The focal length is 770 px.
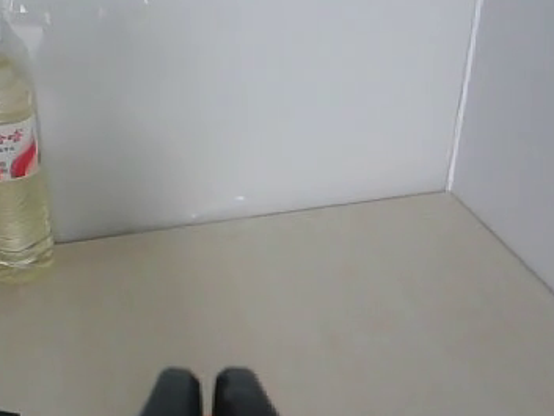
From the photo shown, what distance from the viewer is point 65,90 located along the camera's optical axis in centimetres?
61.8

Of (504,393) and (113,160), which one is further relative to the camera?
(113,160)

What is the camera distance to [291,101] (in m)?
0.690

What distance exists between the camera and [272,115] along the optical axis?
0.690 meters

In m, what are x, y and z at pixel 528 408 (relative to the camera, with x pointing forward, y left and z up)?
(0.500, -0.157, -0.126)

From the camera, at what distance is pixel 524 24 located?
63.9 centimetres

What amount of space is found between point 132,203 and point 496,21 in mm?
348

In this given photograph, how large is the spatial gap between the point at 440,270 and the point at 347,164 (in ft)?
0.523

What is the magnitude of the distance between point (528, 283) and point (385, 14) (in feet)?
0.830

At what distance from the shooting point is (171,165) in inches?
26.82

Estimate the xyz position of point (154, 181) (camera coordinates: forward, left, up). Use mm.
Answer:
(683, 109, 24)

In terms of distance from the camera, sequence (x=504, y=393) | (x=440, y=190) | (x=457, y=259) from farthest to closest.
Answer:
(x=440, y=190)
(x=457, y=259)
(x=504, y=393)

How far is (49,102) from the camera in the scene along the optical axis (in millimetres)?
617

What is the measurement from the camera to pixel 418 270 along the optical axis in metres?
0.628

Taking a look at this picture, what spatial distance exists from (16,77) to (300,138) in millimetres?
265

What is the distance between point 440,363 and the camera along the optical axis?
1.752 ft

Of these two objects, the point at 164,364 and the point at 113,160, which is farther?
the point at 113,160

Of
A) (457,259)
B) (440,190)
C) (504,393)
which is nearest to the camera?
(504,393)

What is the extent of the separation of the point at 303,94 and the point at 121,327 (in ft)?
0.874

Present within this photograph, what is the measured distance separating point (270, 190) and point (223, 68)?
0.131 metres

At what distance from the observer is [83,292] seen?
0.595 m

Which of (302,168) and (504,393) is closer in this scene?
(504,393)

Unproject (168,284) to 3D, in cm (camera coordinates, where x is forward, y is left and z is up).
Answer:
(60.7, 8.6, -6.1)
